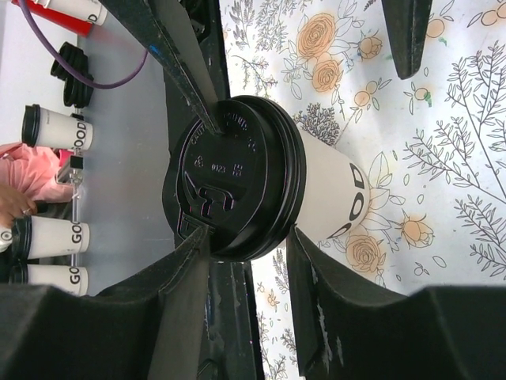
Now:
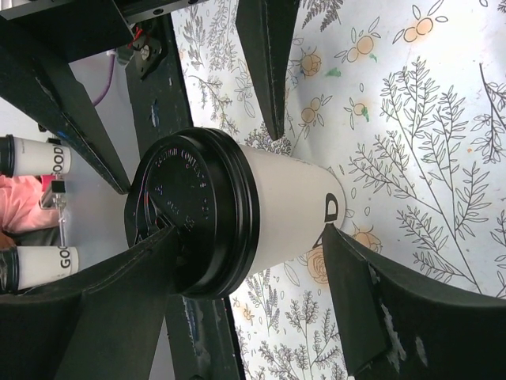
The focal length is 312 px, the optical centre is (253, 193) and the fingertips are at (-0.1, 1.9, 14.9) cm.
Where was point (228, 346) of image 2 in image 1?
[245, 332]
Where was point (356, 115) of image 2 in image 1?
[417, 100]
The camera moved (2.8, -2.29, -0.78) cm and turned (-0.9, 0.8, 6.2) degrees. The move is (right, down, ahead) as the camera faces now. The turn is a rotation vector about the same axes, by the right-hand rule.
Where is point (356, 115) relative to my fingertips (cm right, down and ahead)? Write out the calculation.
Same point in image 1: (417, 100)
Lens distortion: small
With the camera's turn undone = (417, 100) rotated by (0.9, -0.8, -6.2) degrees = (401, 78)
Shift in x = 401 - 356 = 45 px
Pixels from centre = 401 - 253 = 148 px
Depth = (focal length × move right - pixels from centre × move ahead) / shift = (312 × 2.8 - 148 × (-0.78)) / 45 = (873.6 - (-115.44)) / 45 = 989.04 / 45 = 22.0 cm
Right of the camera = (x - centre x) × depth / focal length = (356 - 253) × 22.0 / 312 = 7.3 cm
Down from the camera = (y - centre y) × depth / focal length = (115 - 193) × 22.0 / 312 = -5.5 cm
Offset = (right, down, depth) - fingertips = (7.3, -5.5, 22.0) - (-0.1, 1.9, 14.9) = (7.4, -7.4, 7.1) cm
Between the fingers? no
